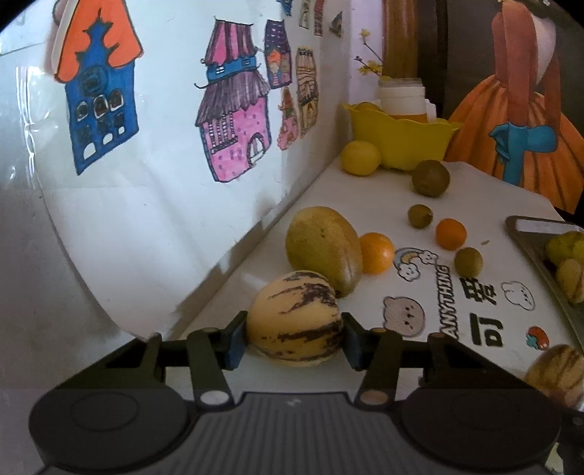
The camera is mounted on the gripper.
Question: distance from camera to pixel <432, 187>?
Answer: 33.5 centimeters

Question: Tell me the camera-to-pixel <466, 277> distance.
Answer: 20.3 centimeters

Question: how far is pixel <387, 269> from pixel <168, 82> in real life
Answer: 20.7 centimeters

